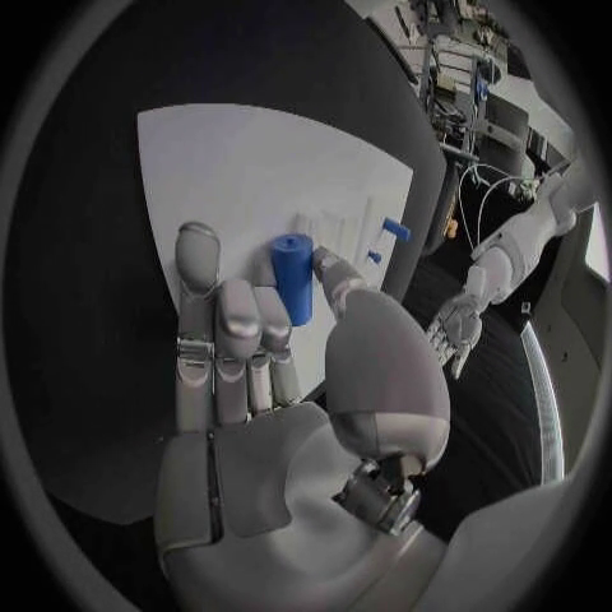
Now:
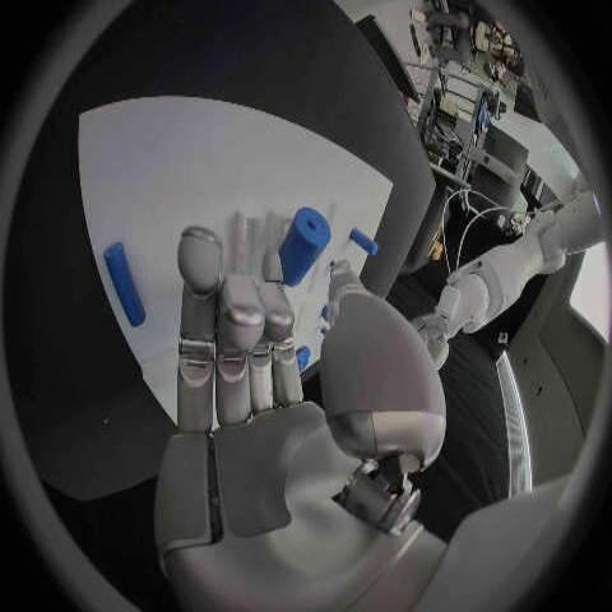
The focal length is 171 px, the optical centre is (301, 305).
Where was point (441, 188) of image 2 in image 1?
[451, 164]
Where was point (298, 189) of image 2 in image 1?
[342, 185]
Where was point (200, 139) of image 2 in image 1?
[261, 142]
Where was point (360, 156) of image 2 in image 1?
[385, 148]
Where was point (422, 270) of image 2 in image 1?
[440, 251]
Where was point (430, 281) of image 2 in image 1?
[448, 260]
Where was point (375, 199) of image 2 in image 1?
[400, 187]
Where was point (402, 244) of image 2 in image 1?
[422, 226]
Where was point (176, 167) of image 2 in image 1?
[239, 169]
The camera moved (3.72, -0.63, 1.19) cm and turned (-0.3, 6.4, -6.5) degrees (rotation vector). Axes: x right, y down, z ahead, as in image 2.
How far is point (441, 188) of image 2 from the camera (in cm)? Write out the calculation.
In image 1: (451, 164)
Lens distortion: too large to triangulate
Estimated depth ≈ 89.7 cm
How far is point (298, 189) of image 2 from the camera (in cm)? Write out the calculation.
In image 1: (342, 185)
Lens distortion: too large to triangulate
Estimated depth ≈ 14.8 cm
